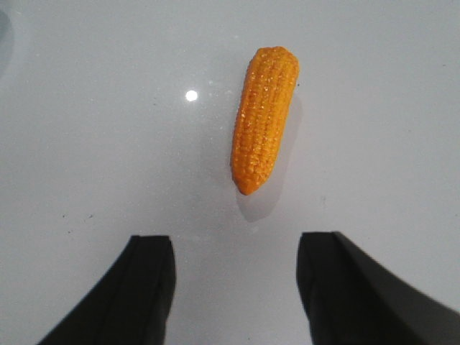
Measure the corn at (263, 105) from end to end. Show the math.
True size ≈ 13.4 cm
Opposite edges: (241, 192), (279, 46)
Size in the image = √((279 − 241)² + (192 − 46)²) = 151 px
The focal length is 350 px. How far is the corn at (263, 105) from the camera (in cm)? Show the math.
Depth = focal length × true size / size in the image = 350 × 13.4 / 151 = 31.1 cm
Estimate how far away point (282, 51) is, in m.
0.312
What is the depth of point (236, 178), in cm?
28.9
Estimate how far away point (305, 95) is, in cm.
34.3
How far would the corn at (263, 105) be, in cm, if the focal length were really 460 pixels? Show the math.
Depth = focal length × true size / size in the image = 460 × 13.4 / 151 = 40.8 cm
